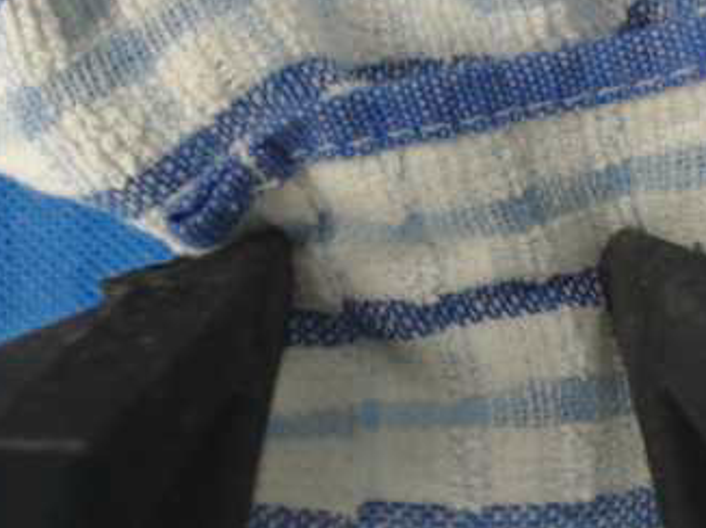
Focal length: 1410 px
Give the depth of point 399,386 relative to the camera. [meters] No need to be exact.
Approximately 0.16 m.
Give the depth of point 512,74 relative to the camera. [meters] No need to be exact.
Approximately 0.15 m.
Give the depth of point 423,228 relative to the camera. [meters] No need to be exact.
Approximately 0.16 m.
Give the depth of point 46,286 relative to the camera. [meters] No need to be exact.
Approximately 0.18 m.
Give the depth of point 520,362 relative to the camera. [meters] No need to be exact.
Approximately 0.16 m.
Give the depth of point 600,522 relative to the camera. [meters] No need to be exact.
Approximately 0.16 m.
